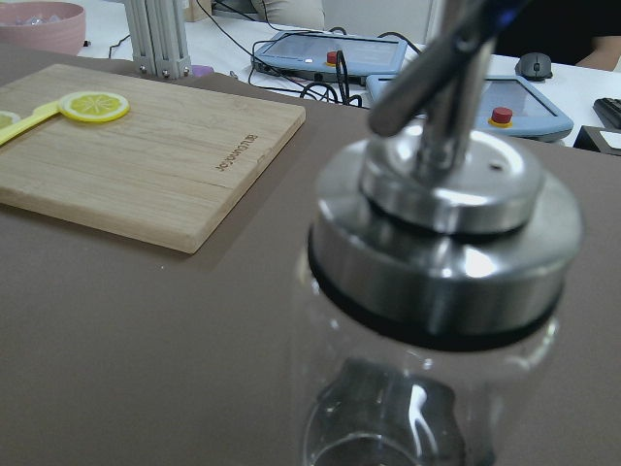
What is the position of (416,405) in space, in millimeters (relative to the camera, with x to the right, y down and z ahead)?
(31, 51, 131)

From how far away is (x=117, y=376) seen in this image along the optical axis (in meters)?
0.24

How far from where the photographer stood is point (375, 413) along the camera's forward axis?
5.22 inches

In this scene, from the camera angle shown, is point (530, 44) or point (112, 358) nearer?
point (112, 358)

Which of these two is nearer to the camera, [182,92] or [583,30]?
[182,92]

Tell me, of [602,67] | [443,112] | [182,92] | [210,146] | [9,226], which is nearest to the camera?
[443,112]

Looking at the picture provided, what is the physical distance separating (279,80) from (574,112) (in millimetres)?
547

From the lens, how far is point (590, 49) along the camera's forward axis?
1.26 meters

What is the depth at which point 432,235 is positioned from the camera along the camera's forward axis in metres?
0.08

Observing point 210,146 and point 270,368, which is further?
point 210,146

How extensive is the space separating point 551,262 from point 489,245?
0.01 m

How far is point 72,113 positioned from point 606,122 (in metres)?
0.81

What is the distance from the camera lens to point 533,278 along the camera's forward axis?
0.245 ft

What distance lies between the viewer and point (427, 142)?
80mm

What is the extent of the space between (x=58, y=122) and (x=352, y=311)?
44.5cm

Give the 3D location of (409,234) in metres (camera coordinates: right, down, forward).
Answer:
(0.017, 0.000, 0.077)

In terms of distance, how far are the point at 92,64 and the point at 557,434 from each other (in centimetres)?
64.0

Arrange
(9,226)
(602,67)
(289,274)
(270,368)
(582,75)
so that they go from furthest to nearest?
1. (602,67)
2. (582,75)
3. (9,226)
4. (289,274)
5. (270,368)

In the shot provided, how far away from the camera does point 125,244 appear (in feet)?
1.05

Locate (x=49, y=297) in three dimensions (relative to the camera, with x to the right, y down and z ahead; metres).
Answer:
(-0.162, 0.041, 0.276)

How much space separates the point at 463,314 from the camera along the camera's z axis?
0.07m

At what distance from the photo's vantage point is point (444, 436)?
148 millimetres

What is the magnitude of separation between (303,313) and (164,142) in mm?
228
